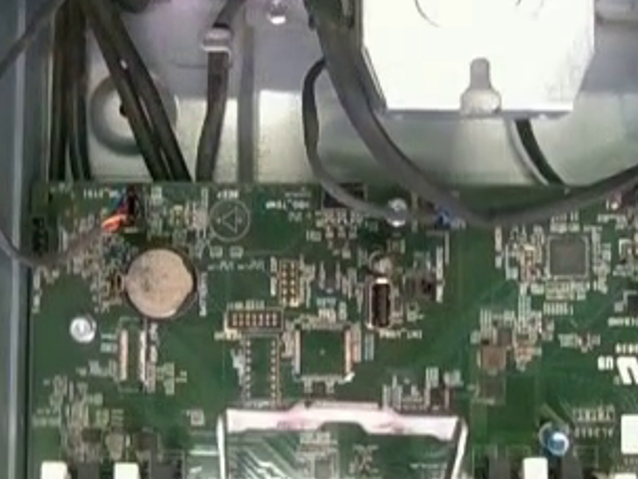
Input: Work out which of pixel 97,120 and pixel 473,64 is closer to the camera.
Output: pixel 473,64
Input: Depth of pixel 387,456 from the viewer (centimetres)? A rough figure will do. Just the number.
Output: 25
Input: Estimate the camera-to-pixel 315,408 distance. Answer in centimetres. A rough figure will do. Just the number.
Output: 25
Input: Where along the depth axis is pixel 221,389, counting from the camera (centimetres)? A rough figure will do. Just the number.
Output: 25
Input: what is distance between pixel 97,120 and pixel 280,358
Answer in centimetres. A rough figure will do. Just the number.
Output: 10
